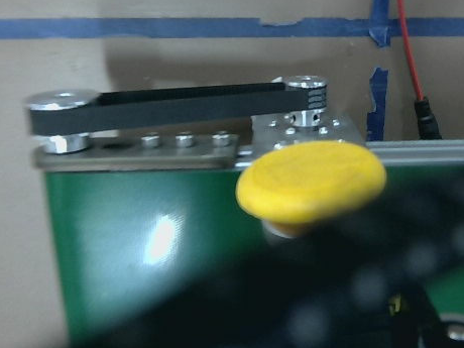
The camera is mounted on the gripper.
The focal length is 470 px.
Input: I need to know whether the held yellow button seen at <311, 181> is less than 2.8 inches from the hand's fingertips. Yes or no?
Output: yes
